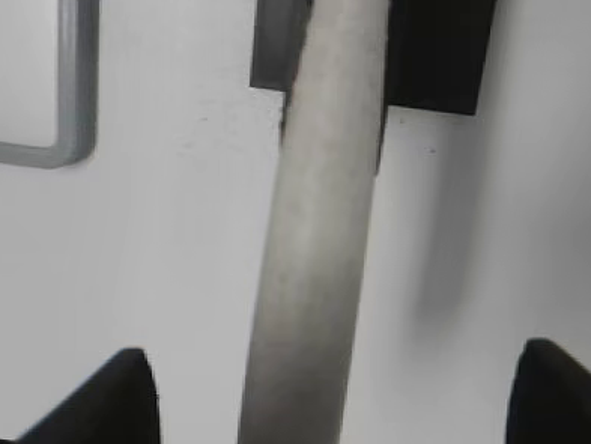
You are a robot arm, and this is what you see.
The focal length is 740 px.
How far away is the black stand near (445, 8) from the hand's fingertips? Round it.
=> around 6 in
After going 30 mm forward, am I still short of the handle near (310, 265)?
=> nope
